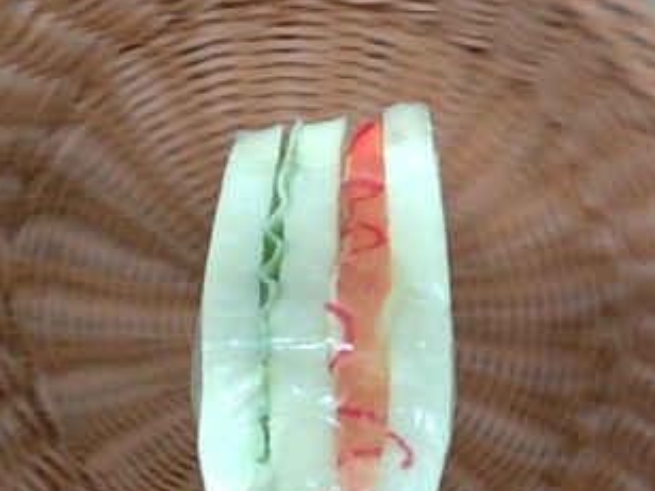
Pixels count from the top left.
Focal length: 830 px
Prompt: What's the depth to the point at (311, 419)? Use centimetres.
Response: About 14.5 centimetres.

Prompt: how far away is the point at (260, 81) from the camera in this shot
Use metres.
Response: Around 0.288 metres.

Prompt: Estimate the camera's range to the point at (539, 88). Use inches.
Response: The camera is 10.8 inches from the point at (539, 88).

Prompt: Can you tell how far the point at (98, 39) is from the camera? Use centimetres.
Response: It's about 27.9 centimetres away.

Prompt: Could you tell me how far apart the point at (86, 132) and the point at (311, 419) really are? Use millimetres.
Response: It comes to 185 millimetres.

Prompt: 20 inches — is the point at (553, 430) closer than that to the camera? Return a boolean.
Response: true

